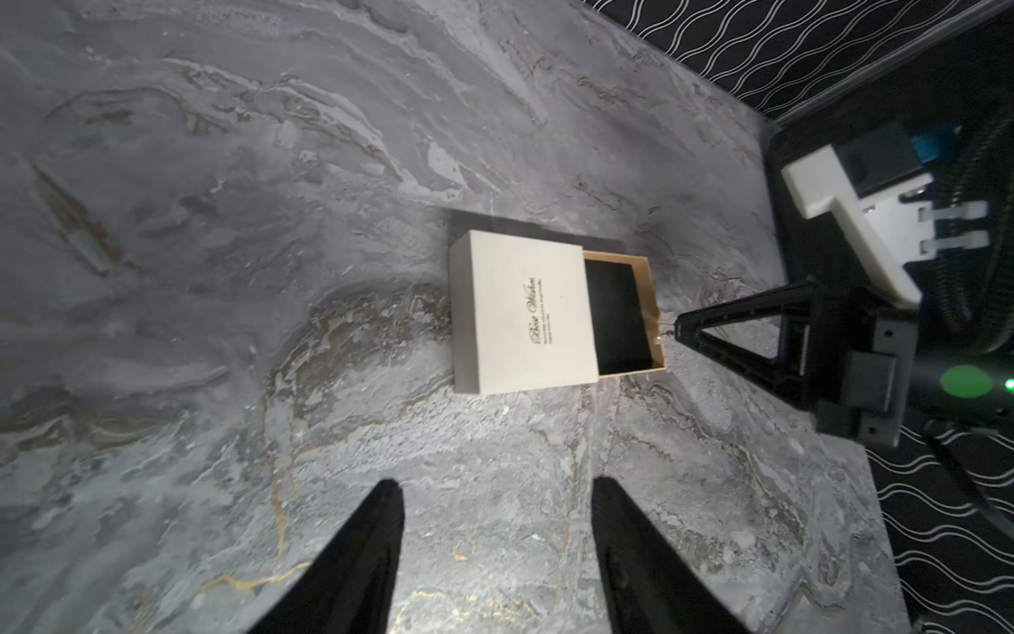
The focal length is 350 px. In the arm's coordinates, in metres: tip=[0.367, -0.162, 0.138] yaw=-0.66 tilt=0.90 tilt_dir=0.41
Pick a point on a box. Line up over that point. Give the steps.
Box: at (554, 309)
Spot straight below the gripper: (384, 454)
Offset right in the picture ≈ 0.093 m
Offset up in the picture ≈ 0.082 m
Picture right, in the arm's axes = (cos(yaw), sin(yaw)) = (cos(-0.66), sin(-0.66)) = (0.790, -0.613)
Picture up, in the arm's axes = (-sin(yaw), cos(yaw)) = (0.613, 0.790)
Move = offset right × picture right + offset up × picture up = 0.093 × (0.790, -0.613) + 0.082 × (0.613, 0.790) = (0.124, 0.008) m
New position = tip + move = (0.367, -0.162) + (0.124, 0.008) = (0.491, -0.154) m
Length of the move = √(0.124² + 0.008²) = 0.124 m
Lined up already (within 0.02 m)? 0.124 ≥ 0.02, so no
